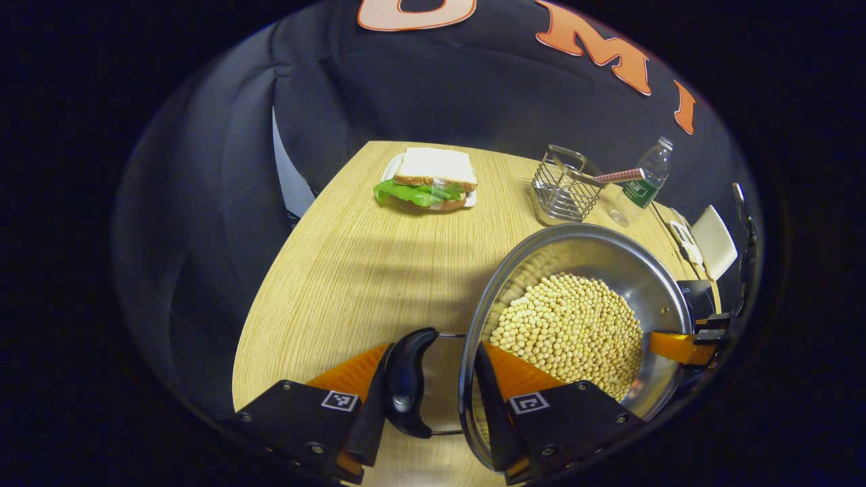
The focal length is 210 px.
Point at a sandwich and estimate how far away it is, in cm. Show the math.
Location: (431, 181)
Edges: (394, 174), (477, 184)
Size in pixels = sqrt((477 - 394)^2 + (184 - 174)^2) = 84 px
Real size: about 9.8 cm
Depth = focal length * real size / size in pixels = 210 * 9.8 / 84 = 24.5 cm
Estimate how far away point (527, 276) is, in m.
0.177
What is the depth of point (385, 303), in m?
0.181
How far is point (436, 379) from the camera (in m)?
0.138
